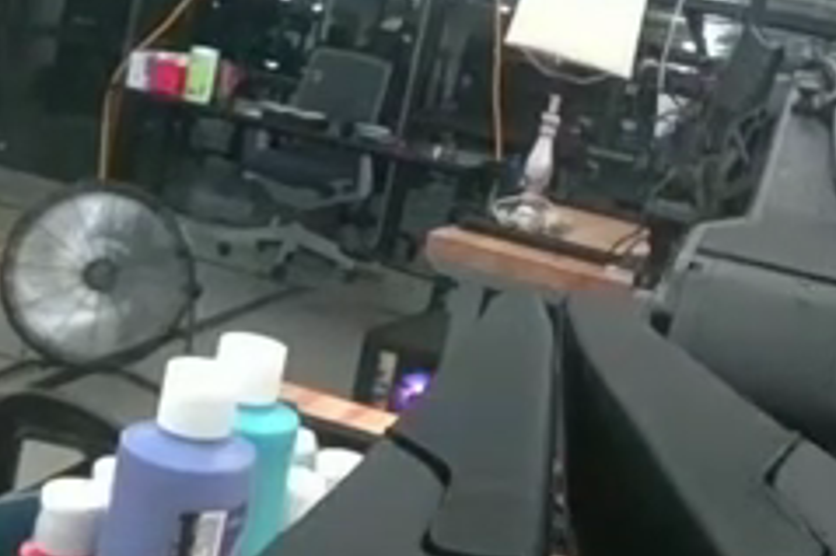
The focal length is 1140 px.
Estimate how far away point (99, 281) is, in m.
3.458
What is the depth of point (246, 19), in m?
4.557
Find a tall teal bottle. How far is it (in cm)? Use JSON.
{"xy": [250, 351], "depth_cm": 46.0}
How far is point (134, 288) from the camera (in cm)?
345.7
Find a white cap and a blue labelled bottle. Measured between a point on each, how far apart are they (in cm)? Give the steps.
White cap: pixel (197, 410), depth ≈ 41.1 cm
Blue labelled bottle: pixel (173, 522), depth ≈ 39.5 cm
Offset across the image ≈ 3.6 cm
Depth offset = 41.1 − 39.5 = 1.6 cm
Straight-line distance = √(offset across the image² + depth offset²) = √(3.6² + 1.6²) = 3.9 cm
